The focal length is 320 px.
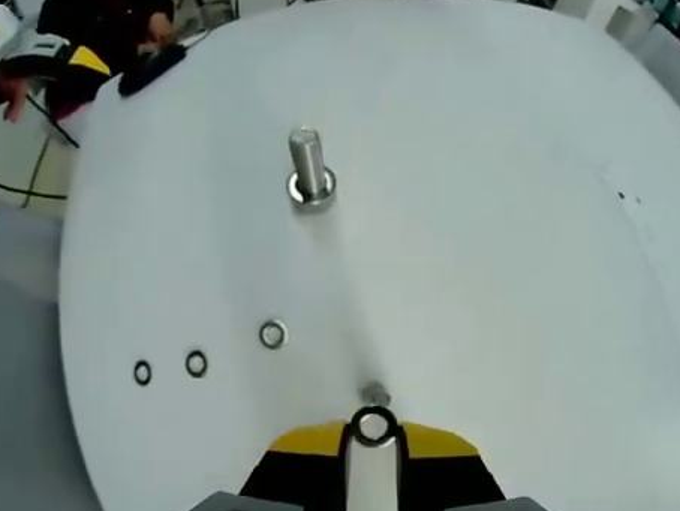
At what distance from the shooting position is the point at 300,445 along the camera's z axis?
81mm

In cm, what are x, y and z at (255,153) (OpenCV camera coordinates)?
(-7.5, -9.0, 26.3)

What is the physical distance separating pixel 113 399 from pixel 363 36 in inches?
18.57

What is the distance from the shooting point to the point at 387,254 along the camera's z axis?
0.221 m

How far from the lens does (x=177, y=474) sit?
0.535ft

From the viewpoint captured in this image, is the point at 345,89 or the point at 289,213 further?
the point at 345,89

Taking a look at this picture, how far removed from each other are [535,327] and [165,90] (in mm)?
468

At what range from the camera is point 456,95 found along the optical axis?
29.2 cm

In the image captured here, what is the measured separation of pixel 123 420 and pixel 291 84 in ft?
1.137

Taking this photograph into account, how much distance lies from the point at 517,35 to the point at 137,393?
2.204 feet

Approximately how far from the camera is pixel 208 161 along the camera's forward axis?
0.865ft

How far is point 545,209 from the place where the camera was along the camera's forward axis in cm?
23.4

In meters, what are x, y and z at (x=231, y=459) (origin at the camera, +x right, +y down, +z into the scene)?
(-0.074, 0.131, 0.169)

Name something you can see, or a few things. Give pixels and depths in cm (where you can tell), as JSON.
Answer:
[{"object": "small washer", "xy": [375, 429]}, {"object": "small bolt", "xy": [375, 394], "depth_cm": 18.4}]

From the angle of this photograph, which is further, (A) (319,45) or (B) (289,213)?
(A) (319,45)

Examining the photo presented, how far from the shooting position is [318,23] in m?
0.365

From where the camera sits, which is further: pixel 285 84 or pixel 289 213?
pixel 285 84

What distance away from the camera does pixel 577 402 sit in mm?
170
